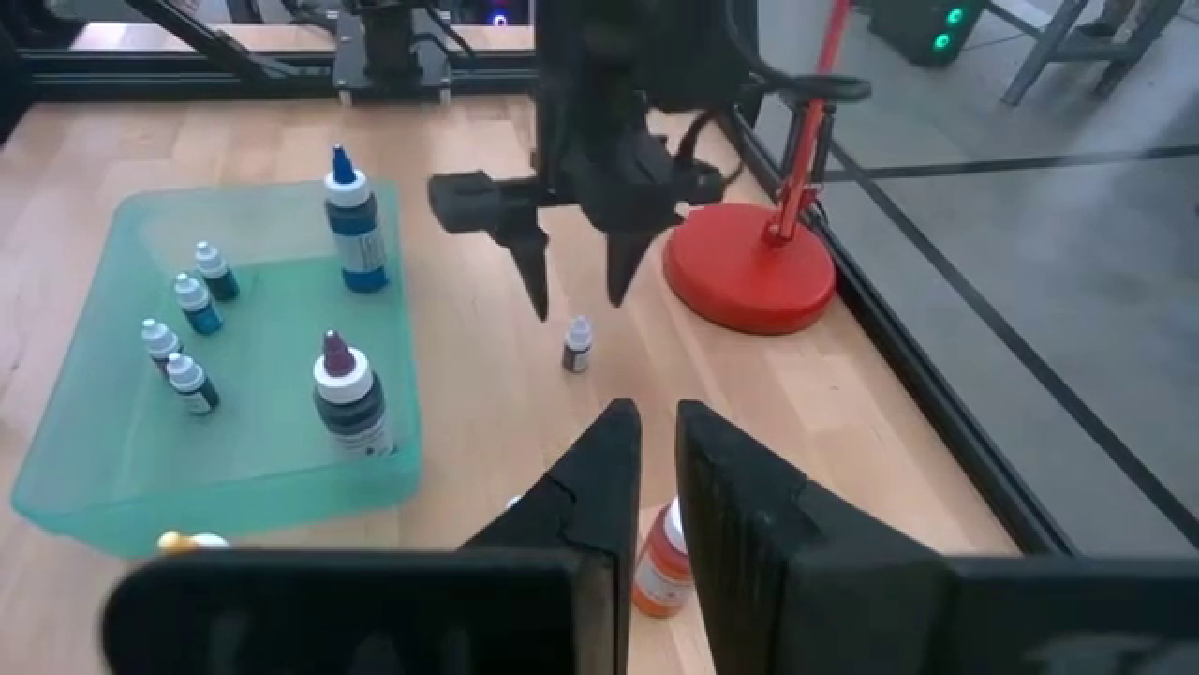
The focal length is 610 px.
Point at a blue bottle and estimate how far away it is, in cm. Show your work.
Position in the image: (351, 209)
Edge pixels: (330, 223), (374, 215)
Size in pixels = √((374 - 330)² + (223 - 215)²) = 45 px
Physical size ≈ 3.0 cm
Distance = focal length × physical size / size in pixels = 610 × 3.0 / 45 = 40.7 cm
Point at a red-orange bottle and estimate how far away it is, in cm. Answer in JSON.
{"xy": [664, 584], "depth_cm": 31.1}
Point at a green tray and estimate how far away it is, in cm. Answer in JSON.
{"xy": [139, 469], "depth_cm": 35.7}
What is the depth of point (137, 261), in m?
0.41
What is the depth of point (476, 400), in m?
0.42
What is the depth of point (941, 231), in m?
2.32
